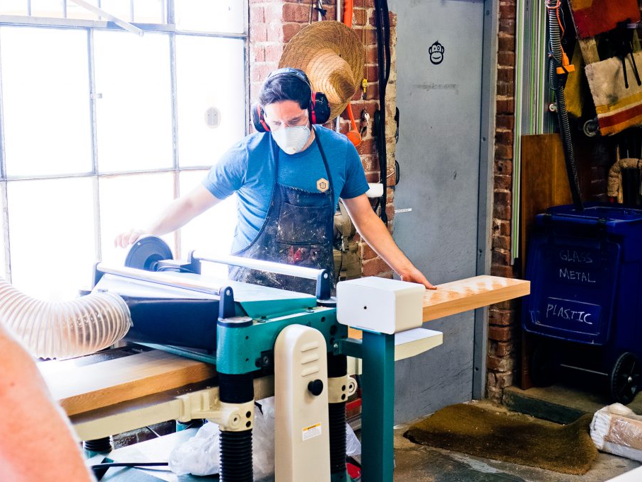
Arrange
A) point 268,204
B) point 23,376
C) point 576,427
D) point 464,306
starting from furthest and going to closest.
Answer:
point 576,427 > point 268,204 > point 464,306 > point 23,376

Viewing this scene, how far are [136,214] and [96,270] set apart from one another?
1.02 m

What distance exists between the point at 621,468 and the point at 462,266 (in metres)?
1.23

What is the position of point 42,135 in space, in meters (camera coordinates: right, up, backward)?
(-0.93, 0.35, -2.76)

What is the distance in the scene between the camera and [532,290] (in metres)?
4.22

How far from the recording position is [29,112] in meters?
2.70

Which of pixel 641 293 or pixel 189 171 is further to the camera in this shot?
pixel 641 293

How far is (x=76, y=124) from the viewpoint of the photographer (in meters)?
2.82

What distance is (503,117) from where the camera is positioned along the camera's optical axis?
4223mm

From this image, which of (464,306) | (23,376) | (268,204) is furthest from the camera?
(268,204)

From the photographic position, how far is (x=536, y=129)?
4288 mm

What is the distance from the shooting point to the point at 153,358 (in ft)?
5.79

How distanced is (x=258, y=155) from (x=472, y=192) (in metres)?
1.75

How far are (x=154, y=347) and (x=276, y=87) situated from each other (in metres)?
1.14

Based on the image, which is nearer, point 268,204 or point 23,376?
point 23,376

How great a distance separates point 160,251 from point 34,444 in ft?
5.14

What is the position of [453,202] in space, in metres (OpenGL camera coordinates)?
(0.66, 0.19, -4.17)

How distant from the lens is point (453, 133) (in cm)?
410

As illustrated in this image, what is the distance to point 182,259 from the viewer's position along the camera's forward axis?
3195 millimetres

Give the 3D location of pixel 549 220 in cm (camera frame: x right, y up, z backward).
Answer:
(114, 10, -416)

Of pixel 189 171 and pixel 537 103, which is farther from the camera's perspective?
pixel 537 103

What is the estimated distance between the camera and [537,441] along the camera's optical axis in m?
3.87

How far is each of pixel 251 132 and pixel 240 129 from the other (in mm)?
47
